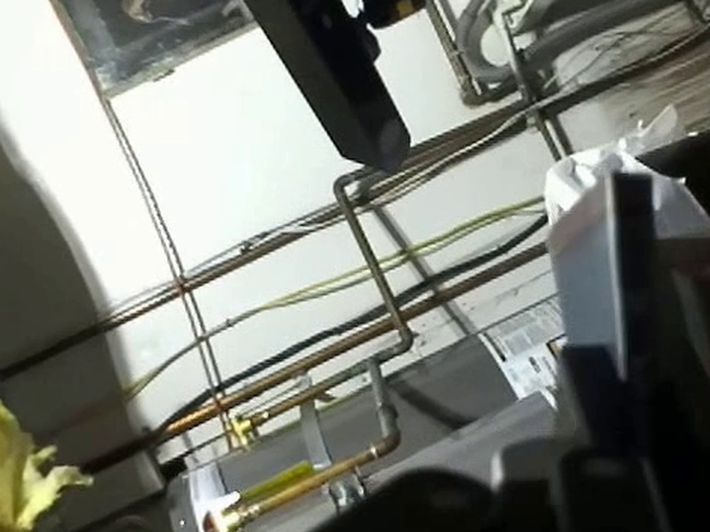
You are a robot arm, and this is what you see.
Let me know the depth of the spot at 486,285.
a. 2.3 m
b. 10.8 m
c. 5.0 m
Answer: a
Depth of the spot at 68,458 from the viewer?
a. 4.8 m
b. 2.4 m
Answer: b
In this picture, how far from the camera is the spot at 513,41?
a. 0.3 m
b. 0.6 m
c. 1.2 m
d. 2.3 m
Answer: d
Depth to the spot at 103,409, please.
a. 3.5 m
b. 7.5 m
c. 5.2 m
d. 2.4 m
Answer: d
I'd like the distance from the camera to the spot at 166,360.
a. 5.3 m
b. 2.4 m
Answer: b
What distance separates the spot at 576,65 from the camera?
a. 1.4 m
b. 0.5 m
c. 2.3 m
d. 0.8 m
Answer: c
Please estimate how far the spot at 576,65 lies from the spot at 477,183.
a. 0.3 m
b. 0.2 m
Answer: a
Does the spot at 477,183 lie beyond 2 m of the camera?
a. Yes
b. No
Answer: a
